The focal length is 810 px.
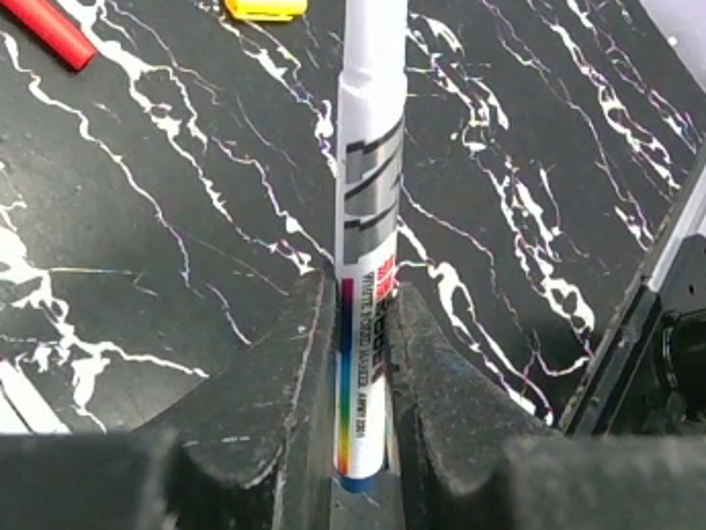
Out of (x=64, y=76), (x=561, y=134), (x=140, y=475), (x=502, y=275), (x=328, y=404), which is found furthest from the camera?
(x=561, y=134)

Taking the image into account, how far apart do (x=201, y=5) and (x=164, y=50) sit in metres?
0.033

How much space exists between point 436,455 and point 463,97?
1.305 feet

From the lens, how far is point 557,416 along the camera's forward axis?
0.428m

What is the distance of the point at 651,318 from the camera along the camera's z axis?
48.5 centimetres

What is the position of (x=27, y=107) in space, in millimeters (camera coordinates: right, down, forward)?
(-124, -60, 305)

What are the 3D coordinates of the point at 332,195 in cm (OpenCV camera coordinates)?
(-0.9, -3.3, 37.9)

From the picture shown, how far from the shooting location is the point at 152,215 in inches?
12.76

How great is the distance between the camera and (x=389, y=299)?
0.141m

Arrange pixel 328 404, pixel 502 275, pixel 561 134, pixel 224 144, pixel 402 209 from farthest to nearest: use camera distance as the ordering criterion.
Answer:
pixel 561 134 → pixel 502 275 → pixel 402 209 → pixel 224 144 → pixel 328 404

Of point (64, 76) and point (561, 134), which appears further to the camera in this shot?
point (561, 134)

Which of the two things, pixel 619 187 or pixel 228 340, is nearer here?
pixel 228 340

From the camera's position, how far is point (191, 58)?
0.353 m

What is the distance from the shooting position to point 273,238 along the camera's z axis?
354 millimetres

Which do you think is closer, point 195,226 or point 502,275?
point 195,226

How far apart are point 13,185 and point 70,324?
0.182 ft

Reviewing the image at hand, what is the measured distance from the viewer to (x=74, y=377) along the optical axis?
291mm

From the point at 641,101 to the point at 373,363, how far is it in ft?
1.569

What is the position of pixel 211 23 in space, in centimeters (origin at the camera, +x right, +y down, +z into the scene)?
(-6.5, -11.1, 36.4)

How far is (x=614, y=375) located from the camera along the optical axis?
454 millimetres

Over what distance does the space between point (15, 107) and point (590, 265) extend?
12.90 inches

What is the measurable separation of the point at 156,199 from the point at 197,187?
20mm

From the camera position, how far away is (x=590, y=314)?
0.466 metres
